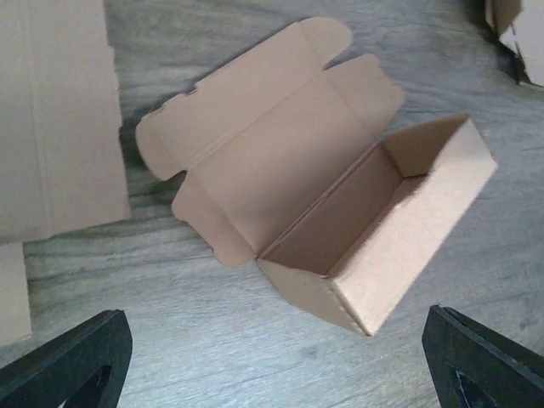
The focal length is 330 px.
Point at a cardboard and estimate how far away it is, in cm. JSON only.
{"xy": [297, 186], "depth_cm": 29.8}
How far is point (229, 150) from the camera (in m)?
0.279
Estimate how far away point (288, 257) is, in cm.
28.3
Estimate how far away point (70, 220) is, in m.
0.215
